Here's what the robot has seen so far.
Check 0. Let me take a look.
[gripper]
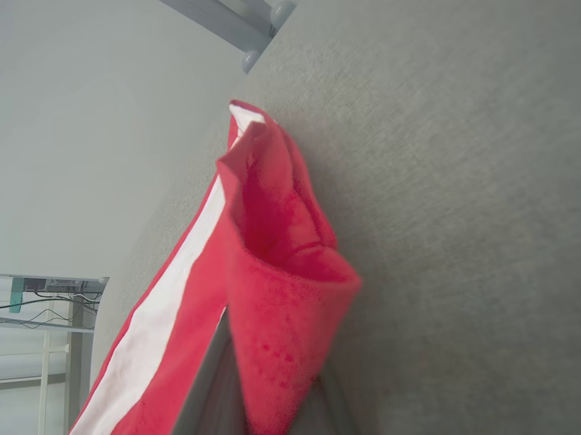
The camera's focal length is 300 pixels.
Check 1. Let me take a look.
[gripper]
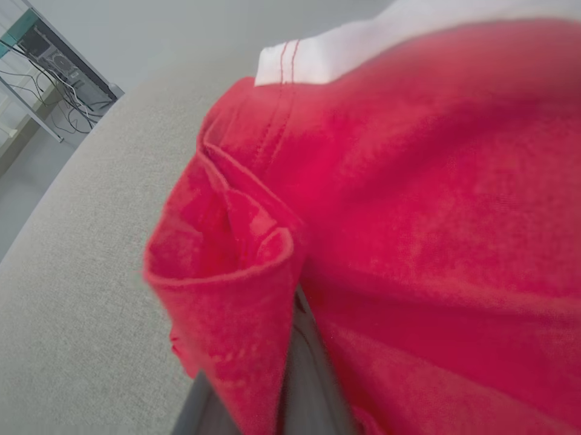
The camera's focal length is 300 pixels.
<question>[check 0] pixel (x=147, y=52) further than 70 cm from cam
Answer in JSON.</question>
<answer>{"answer": false}</answer>
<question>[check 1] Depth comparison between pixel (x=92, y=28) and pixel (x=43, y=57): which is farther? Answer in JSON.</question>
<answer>{"answer": "pixel (x=43, y=57)"}</answer>
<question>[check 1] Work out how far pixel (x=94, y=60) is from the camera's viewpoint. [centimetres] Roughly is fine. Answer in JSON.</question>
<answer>{"answer_cm": 85}</answer>
